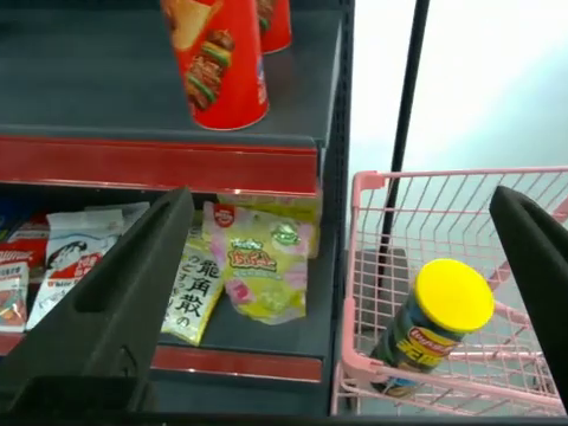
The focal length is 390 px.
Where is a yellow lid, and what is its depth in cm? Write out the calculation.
Pixel: (454, 294)
Endpoints: (417, 277), (491, 314)
Apparent span = √((491 - 417)² + (314 - 277)²) = 83 px
Real span ≈ 6.8 cm
Depth = focal length × real span / apparent span = 390 × 6.8 / 83 = 32.0 cm
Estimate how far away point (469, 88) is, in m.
2.235
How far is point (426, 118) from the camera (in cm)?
207.2
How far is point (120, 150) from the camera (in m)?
0.310
